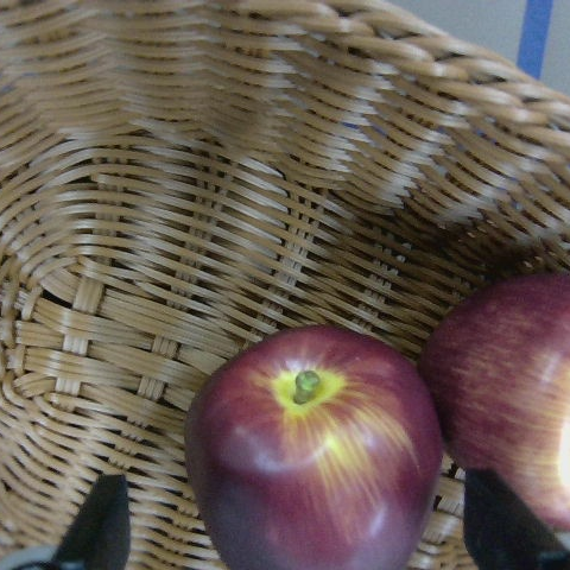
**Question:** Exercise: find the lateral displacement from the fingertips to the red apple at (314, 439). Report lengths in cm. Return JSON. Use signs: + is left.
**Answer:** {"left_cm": -0.4}

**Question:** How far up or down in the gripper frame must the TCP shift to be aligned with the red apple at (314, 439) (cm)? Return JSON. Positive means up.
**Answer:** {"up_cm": 1.9}

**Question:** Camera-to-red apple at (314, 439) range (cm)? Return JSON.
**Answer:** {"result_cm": 14.3}

